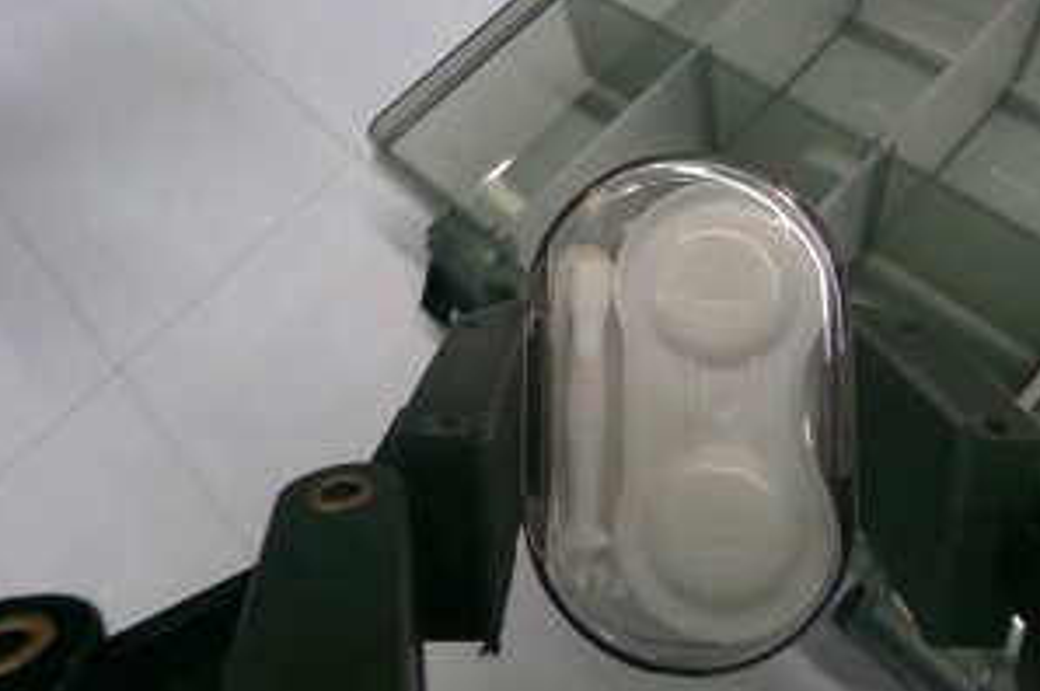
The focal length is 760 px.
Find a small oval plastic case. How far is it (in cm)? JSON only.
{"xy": [689, 312], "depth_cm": 8.1}
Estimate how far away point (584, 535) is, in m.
0.080
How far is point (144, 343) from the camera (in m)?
0.218
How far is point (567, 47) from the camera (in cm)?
20.9
